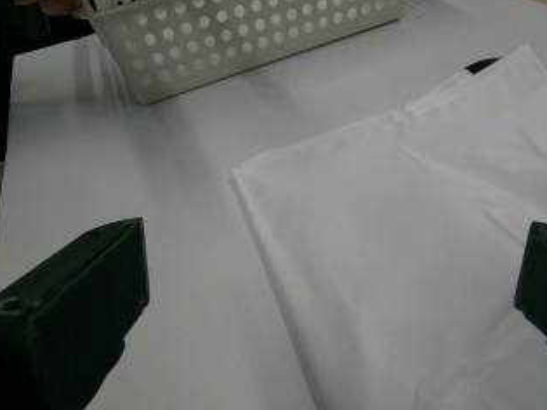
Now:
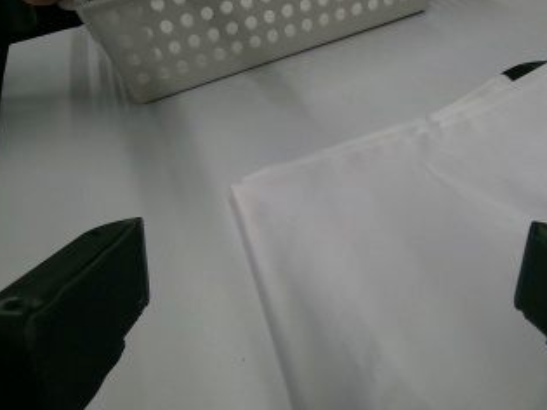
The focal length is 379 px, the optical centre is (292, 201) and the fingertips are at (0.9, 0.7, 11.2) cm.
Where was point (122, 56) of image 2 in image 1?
[128, 61]
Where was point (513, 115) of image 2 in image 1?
[474, 103]
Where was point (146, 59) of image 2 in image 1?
[149, 64]
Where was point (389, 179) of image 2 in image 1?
[371, 160]
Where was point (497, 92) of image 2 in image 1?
[461, 85]
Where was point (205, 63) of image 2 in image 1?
[203, 67]
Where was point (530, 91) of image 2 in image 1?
[488, 82]
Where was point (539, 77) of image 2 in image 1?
[495, 70]
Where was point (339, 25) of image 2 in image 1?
[322, 32]
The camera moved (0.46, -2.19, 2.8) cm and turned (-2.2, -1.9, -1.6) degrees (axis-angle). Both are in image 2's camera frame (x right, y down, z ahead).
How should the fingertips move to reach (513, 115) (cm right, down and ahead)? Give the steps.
Same point in image 1: (474, 103)
Lens distortion: small
Without the rotation = (474, 103) rotated by (2.2, 1.9, 1.6) degrees = (495, 91)
Shift in y = 91 - 115 = -24 px
Pixels from centre = 91 - 201 = -110 px
Depth = (focal length × move down - pixels from centre × move ahead) / shift = (379 × (-2.19) - (-110) × 2.8) / (-24) = (-830.01 - (-308)) / (-24) = -522.01 / (-24) = 21.8 cm
Right of the camera = (x - centre x) × depth / focal length = (513 - 292) × 21.8 / 379 = 12.7 cm
Down from the camera = (y - centre y) × depth / focal length = (115 - 201) × 21.8 / 379 = -4.9 cm
From the fingertips = (right, down, depth) - fingertips = (12.7, -4.9, 21.8) - (0.9, 0.7, 11.2) = (11.8, -5.6, 10.6) cm
If I closed now, would that point be between the fingertips? no
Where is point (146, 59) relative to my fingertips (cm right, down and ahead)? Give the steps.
Same point in image 1: (149, 64)
Lens distortion: small
Without the rotation = (149, 64) rotated by (2.2, 1.9, 1.6) degrees = (165, 45)
Shift in x = 165 - 146 = 19 px
Pixels from centre = 165 - 292 = -127 px
Depth = (focal length × move right - pixels from centre × move ahead) / shift = (379 × 0.46 - (-127) × 2.8) / 19 = (174.34 - (-355.6)) / 19 = 529.94 / 19 = 27.9 cm
Right of the camera = (x - centre x) × depth / focal length = (146 - 292) × 27.9 / 379 = -10.7 cm
Down from the camera = (y - centre y) × depth / focal length = (59 - 201) × 27.9 / 379 = -10.5 cm
From the fingertips = (right, down, depth) - fingertips = (-10.7, -10.5, 27.9) - (0.9, 0.7, 11.2) = (-11.6, -11.2, 16.7) cm
If I closed now, would that point be between the fingertips? no
